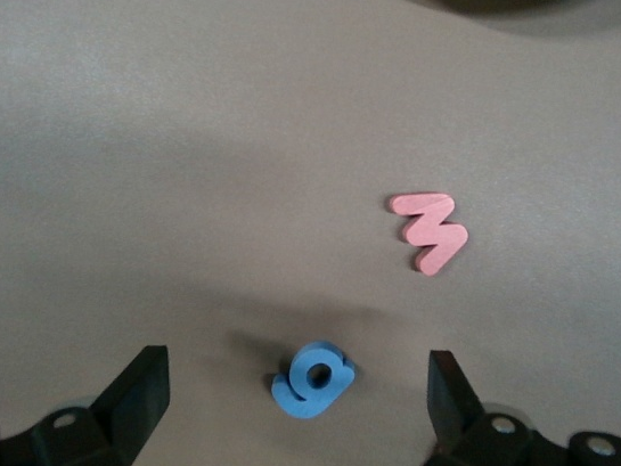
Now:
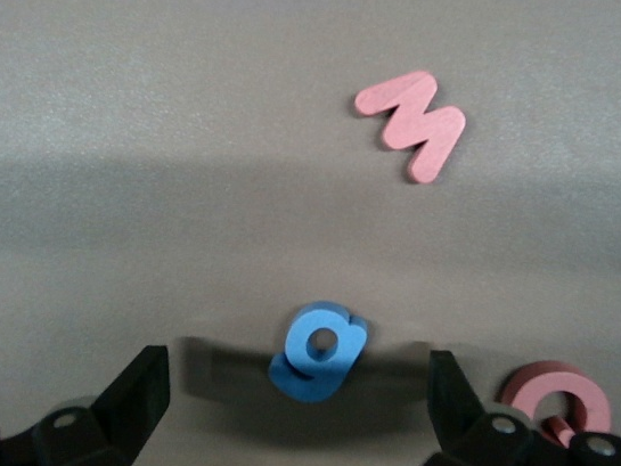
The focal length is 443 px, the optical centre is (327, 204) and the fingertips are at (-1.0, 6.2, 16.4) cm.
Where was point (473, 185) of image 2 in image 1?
[460, 283]
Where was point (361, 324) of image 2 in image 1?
[352, 367]
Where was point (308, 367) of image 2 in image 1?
[304, 390]
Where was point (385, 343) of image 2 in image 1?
[366, 385]
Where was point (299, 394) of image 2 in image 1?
[292, 410]
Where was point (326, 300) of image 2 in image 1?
[328, 342]
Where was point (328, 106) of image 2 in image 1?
[371, 199]
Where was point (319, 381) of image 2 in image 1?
[310, 403]
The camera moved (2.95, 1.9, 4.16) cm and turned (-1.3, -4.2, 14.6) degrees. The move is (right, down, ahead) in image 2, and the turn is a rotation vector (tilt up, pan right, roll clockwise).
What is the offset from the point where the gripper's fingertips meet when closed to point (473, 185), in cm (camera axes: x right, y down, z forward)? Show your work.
Match in image 1: (460, 283)
Lens distortion: small
Corrected for the turn = (460, 283) rotated by (1.3, 4.2, -14.6) degrees = (510, 234)
Parallax in y = 234 - 185 = 49 px
Pixels from centre = 234 - 204 = 30 px
Depth = (focal length * move down - pixels from centre * move ahead) / parallax = (443 * 1.9 - 30 * 4.16) / 49 = (841.7 - 124.8) / 49 = 716.9 / 49 = 14.6 cm
Right of the camera = (x - centre x) * depth / focal length = (473 - 327) * 14.6 / 443 = 4.8 cm
Down from the camera = (y - centre y) * depth / focal length = (185 - 204) * 14.6 / 443 = -0.6 cm
From the fingertips = (right, down, depth) - fingertips = (4.8, -0.6, 14.6) - (-1.0, 6.2, 16.4) = (5.8, -6.8, -1.8) cm
Is that point where the fingertips would close? no
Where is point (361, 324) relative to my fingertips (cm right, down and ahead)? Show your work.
Match in image 1: (352, 367)
Lens distortion: small
Corrected for the turn = (352, 367) rotated by (1.3, 4.2, -14.6) degrees = (423, 342)
Parallax in x = 423 - 361 = 62 px
Pixels from centre = 423 - 327 = 96 px
Depth = (focal length * move right - pixels from centre * move ahead) / parallax = (443 * 2.95 - 96 * 4.16) / 62 = (1306.85 - 399.36) / 62 = 907.49 / 62 = 14.6 cm
Right of the camera = (x - centre x) * depth / focal length = (361 - 327) * 14.6 / 443 = 1.1 cm
Down from the camera = (y - centre y) * depth / focal length = (324 - 204) * 14.6 / 443 = 4.0 cm
From the fingertips = (right, down, depth) - fingertips = (1.1, 4.0, 14.6) - (-1.0, 6.2, 16.4) = (2.1, -2.2, -1.8) cm
Is that point where the fingertips would close? no
